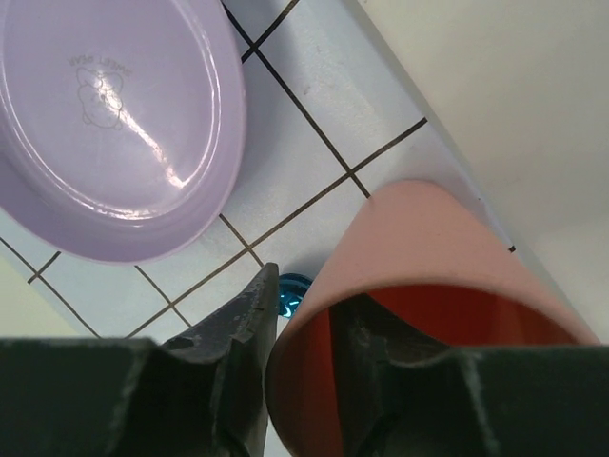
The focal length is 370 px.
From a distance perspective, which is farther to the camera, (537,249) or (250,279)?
(250,279)

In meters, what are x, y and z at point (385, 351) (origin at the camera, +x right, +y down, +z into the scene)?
(0.014, 0.022, 0.067)

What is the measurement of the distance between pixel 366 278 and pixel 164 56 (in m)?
0.182

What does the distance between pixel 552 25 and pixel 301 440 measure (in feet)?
0.644

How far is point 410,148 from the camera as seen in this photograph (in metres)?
0.195

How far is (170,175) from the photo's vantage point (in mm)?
229

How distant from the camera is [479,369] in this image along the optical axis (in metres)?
0.033

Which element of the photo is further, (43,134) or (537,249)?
(43,134)

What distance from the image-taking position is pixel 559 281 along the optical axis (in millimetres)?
204

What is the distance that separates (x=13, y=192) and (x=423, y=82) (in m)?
0.263

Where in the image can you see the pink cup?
[419, 238]

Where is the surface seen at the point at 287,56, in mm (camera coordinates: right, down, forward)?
(-10, -89, 191)

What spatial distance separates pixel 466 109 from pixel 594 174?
0.071 m

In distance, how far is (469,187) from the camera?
195mm

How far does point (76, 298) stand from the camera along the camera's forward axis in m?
0.293

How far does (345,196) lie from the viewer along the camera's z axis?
0.700ft

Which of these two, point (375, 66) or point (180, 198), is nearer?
point (375, 66)

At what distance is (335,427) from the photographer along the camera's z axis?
12.0 centimetres
